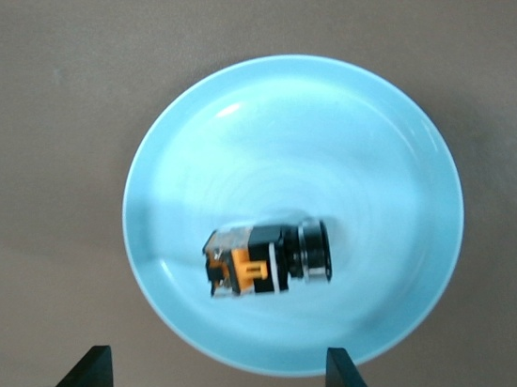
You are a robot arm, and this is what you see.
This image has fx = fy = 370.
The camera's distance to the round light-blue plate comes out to twenty centimetres.
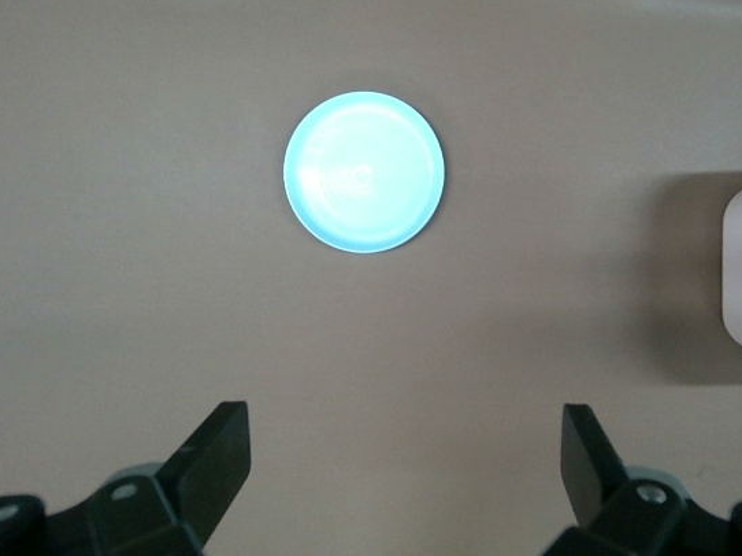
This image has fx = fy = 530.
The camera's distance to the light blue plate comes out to sixty-three centimetres.
